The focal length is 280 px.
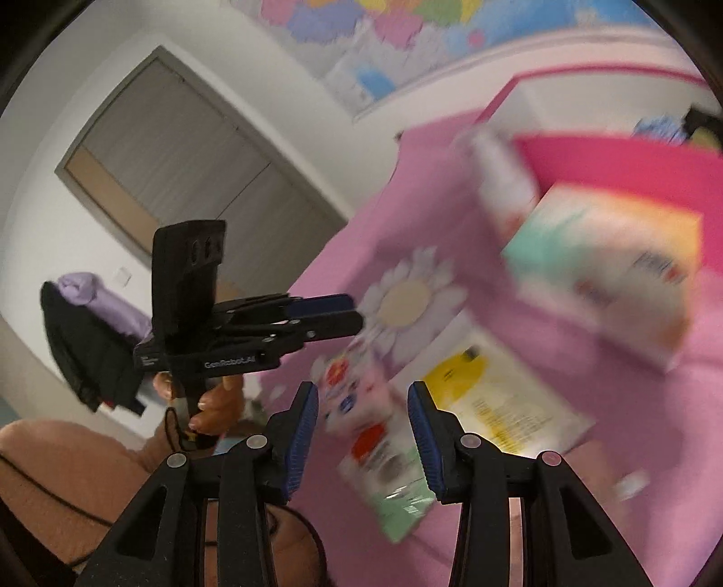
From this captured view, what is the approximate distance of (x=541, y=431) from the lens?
11.7 cm

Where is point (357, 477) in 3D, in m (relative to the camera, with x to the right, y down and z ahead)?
(-0.004, 0.113, 0.174)

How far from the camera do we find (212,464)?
64 mm

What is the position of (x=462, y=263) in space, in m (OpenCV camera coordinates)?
(0.091, -0.049, 0.241)

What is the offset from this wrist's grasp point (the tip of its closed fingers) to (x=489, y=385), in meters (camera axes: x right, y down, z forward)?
(0.075, 0.004, 0.022)

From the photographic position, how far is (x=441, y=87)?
346 mm

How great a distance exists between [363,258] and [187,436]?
303 millimetres

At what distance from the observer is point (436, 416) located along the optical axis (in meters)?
0.088

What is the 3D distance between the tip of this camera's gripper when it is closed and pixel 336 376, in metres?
0.137

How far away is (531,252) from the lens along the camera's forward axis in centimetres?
12.8

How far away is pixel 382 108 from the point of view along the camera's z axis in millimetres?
511

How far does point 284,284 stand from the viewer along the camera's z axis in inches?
56.82

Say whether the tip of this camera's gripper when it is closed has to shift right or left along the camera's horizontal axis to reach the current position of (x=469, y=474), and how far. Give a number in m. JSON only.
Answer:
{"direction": "right", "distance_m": 0.029}

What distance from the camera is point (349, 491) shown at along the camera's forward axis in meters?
0.172

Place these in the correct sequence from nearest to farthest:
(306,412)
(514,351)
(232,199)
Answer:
(306,412) < (514,351) < (232,199)

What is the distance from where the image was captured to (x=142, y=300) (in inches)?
45.77

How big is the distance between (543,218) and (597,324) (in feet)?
0.235

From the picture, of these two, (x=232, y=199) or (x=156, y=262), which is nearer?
(x=156, y=262)

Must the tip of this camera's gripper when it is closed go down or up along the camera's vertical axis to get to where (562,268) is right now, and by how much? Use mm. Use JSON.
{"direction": "up", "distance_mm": 60}

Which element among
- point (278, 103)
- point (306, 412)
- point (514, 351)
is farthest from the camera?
point (278, 103)

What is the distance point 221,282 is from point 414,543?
4.749ft

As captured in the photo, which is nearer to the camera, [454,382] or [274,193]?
[454,382]

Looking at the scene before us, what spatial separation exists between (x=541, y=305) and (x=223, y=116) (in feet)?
5.102

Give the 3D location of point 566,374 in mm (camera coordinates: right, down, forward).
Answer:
(117, 33, 127)

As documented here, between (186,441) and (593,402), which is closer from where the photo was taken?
(593,402)

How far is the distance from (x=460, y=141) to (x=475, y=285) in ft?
0.383

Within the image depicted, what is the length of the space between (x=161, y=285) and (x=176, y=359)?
0.047 m
